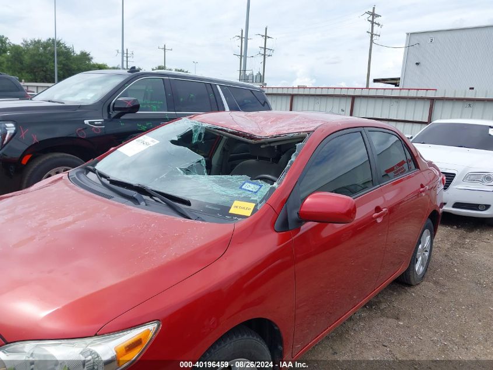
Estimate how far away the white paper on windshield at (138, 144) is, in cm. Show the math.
Edges: (117, 149), (159, 142)
Real span ≈ 31.5 cm
Span in pixels = sqrt((159 - 117)^2 + (149 - 142)^2) = 43 px
Focal length ≈ 380 px
Depth = focal length * real span / span in pixels = 380 * 31.5 / 43 = 278.4 cm
